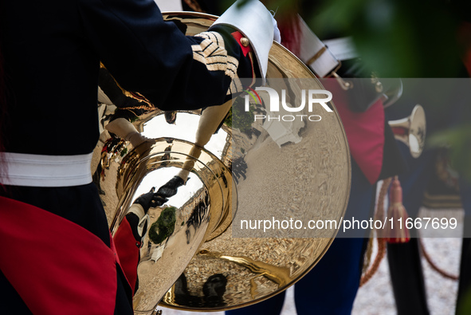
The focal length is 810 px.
**Tell me if pixel x=418, y=196 is nearer to the camera than 5 meters.**
Yes

**What depth would a depth sensor at the camera report for the blurred brass instrument located at x=411, y=130?**
Around 1.93 meters.

**which is nearer, pixel x=429, y=49 or pixel x=76, y=238**
Pixel x=429, y=49, I think.

**How far apart are the blurred brass instrument located at x=411, y=130 and pixel x=132, y=5 in real space, point to point?**
roughly 0.92 meters

